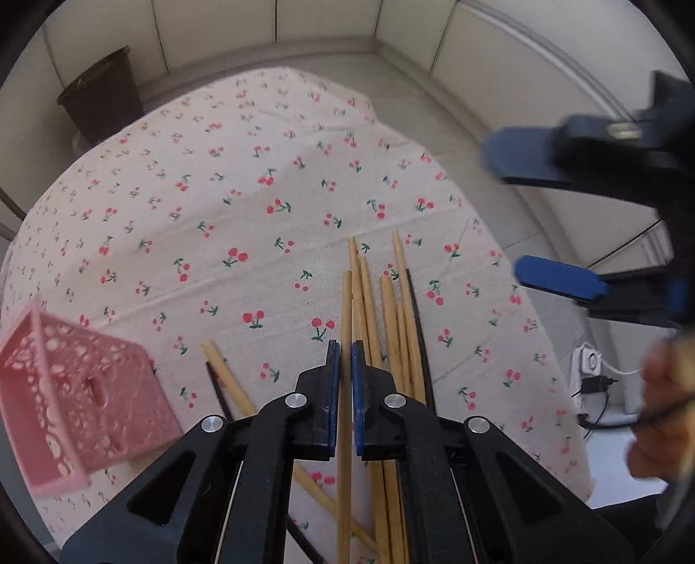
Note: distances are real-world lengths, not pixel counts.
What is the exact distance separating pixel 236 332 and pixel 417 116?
0.79 m

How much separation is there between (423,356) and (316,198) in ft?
0.45

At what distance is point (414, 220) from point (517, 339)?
0.13 meters

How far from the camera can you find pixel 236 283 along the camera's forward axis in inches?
6.54

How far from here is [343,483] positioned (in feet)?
0.40

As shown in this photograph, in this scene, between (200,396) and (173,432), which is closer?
(173,432)

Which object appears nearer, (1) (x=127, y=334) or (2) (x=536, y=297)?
(1) (x=127, y=334)

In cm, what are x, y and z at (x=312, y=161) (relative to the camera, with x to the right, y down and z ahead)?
(-2.9, -9.9, 20.2)

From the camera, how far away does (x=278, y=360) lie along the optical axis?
154mm

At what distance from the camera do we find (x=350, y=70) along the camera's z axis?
0.75 metres

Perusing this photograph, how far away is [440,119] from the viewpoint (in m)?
0.69

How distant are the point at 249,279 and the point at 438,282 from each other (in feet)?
0.43

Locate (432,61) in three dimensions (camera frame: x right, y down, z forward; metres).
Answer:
(0.271, -0.706, 0.599)

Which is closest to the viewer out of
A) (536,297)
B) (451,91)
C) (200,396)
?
(200,396)

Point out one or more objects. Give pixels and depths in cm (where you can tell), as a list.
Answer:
- pink basket (83, 404)
- cherry-print cloth (243, 208): 18.0 cm

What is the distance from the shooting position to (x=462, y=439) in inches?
2.38

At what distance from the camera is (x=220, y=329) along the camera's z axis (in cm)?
15.5

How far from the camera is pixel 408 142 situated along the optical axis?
0.786ft
